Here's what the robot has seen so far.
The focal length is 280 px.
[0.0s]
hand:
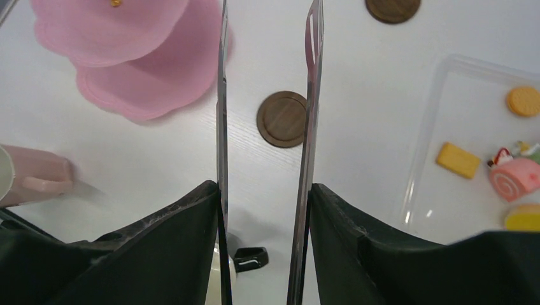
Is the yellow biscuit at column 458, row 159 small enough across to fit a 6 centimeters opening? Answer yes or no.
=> Yes
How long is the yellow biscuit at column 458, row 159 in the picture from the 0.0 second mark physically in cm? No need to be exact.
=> Around 6 centimeters
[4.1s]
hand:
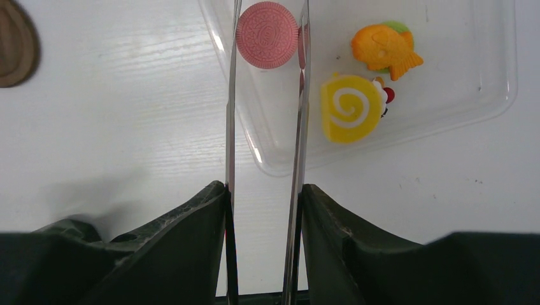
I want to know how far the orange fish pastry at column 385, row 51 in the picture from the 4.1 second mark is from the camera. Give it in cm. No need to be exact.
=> Around 23 centimeters
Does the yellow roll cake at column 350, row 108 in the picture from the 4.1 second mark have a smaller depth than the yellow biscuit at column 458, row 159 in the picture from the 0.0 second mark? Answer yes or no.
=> Yes
